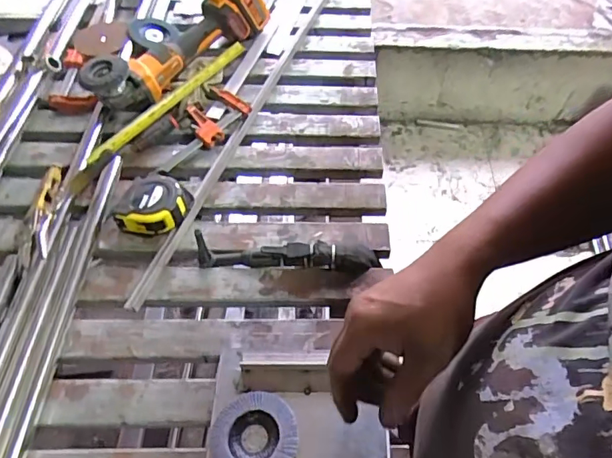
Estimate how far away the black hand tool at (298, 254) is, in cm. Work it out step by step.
Edges: (197, 248), (377, 255)
True size parallel to the image plane ≈ 25.2 cm
Size in the image = √((377 - 197)² + (255 - 248)²) = 180 px
Focal length ≈ 490 px
Depth = focal length · true size / size in the image = 490 · 25.2 / 180 = 68.6 cm
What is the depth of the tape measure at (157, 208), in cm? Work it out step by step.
Edges: (115, 204), (192, 204)
True size parallel to the image plane ≈ 11.2 cm
Size in the image = 192 - 115 = 77 px
Depth = focal length · true size / size in the image = 490 · 11.2 / 77 = 71.3 cm
